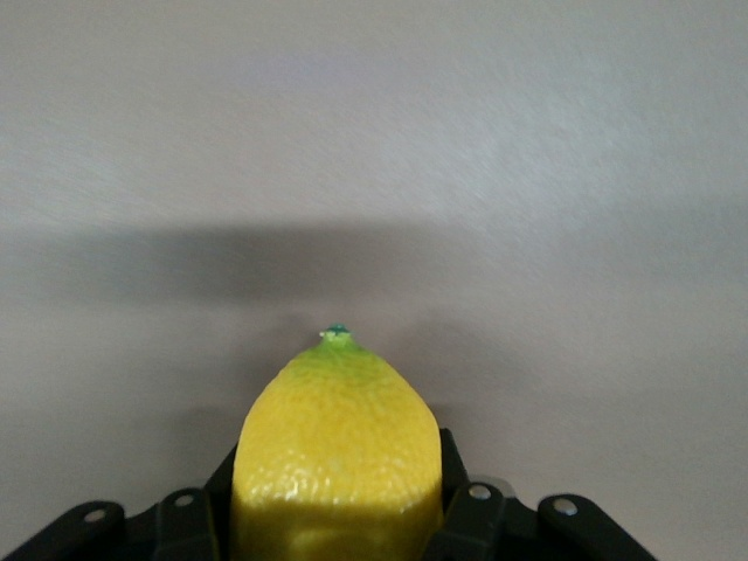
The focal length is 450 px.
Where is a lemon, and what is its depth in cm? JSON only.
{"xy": [339, 461], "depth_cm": 10.4}
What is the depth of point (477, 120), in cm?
16.3
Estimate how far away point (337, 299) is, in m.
0.175
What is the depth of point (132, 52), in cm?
16.2
